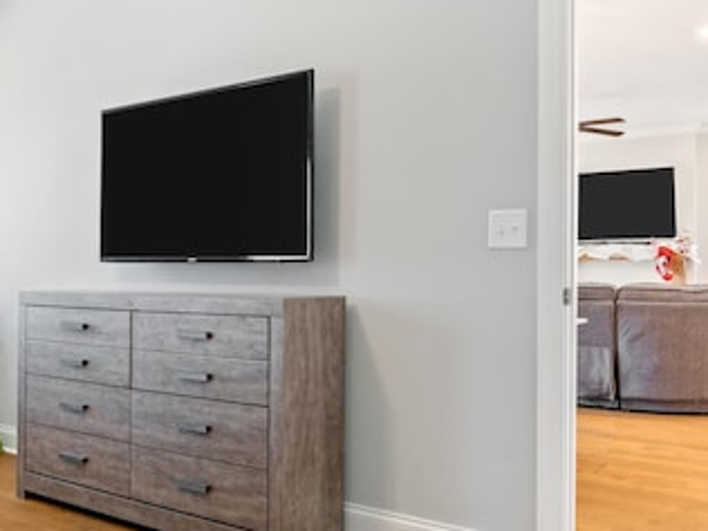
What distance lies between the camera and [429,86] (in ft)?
8.32

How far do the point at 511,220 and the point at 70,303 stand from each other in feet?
5.84

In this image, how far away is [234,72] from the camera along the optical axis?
3045mm

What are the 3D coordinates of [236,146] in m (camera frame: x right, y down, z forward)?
(-0.45, -0.45, 2.80)

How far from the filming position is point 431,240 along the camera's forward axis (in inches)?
99.5

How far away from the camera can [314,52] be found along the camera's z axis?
9.25ft

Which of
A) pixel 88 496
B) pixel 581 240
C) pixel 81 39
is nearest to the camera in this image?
pixel 88 496

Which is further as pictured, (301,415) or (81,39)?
(81,39)

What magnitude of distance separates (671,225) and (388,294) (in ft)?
21.3

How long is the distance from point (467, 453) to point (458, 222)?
75 cm

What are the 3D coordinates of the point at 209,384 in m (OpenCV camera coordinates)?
(-0.49, 0.40, 2.50)

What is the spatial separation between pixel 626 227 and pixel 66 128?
21.5 ft

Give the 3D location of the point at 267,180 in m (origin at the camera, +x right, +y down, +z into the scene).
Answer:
(-0.32, -0.31, 2.72)

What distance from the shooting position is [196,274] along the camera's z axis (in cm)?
315

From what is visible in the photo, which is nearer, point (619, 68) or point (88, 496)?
point (88, 496)

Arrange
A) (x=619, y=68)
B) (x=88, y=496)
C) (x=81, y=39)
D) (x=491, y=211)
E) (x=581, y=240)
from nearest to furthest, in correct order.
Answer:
(x=491, y=211) → (x=88, y=496) → (x=81, y=39) → (x=619, y=68) → (x=581, y=240)

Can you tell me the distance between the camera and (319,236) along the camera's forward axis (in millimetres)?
2784

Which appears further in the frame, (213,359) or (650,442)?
(650,442)

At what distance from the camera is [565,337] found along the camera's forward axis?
7.41 ft

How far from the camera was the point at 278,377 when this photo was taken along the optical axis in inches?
92.3

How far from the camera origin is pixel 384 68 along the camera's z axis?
264 cm

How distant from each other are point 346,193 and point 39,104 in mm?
2037

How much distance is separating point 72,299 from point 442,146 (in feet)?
5.22
